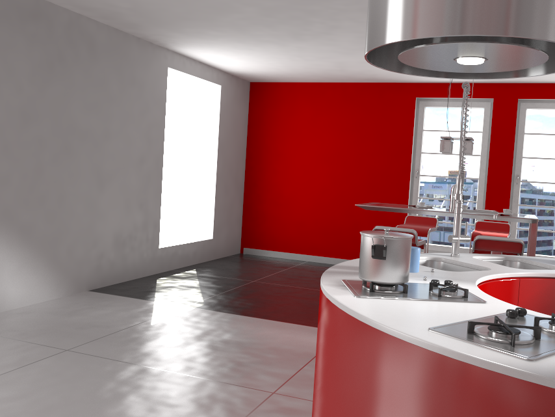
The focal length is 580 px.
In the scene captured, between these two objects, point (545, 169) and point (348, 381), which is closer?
point (348, 381)

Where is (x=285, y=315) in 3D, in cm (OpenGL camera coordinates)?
(7, -96, -518)

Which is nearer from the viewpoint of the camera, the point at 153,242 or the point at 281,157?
the point at 153,242

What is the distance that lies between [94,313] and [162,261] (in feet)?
6.66

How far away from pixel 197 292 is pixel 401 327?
4557 mm

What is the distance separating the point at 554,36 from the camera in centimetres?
144

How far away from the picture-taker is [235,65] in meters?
7.38

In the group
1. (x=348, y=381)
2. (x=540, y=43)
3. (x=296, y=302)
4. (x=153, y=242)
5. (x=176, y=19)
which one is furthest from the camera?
(x=153, y=242)

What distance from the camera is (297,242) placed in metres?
8.50

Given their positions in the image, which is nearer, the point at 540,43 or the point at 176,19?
the point at 540,43

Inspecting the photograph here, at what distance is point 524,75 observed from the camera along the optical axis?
6.34ft

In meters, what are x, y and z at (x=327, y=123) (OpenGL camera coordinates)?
(0.72, 1.21, -8.25)

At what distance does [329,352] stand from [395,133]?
250 inches

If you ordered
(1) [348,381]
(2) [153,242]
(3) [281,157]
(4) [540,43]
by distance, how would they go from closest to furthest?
(1) [348,381] → (4) [540,43] → (2) [153,242] → (3) [281,157]

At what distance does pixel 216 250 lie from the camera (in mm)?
8138

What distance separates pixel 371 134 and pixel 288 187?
144 centimetres

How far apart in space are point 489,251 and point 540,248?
273 cm

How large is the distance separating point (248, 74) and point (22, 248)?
417 cm

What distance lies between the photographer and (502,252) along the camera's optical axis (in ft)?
15.9

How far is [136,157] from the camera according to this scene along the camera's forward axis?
20.6 ft

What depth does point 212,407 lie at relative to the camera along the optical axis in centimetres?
311

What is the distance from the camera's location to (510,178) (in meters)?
7.34

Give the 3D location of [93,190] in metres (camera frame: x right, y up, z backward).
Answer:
(-1.79, 0.17, -5.68)
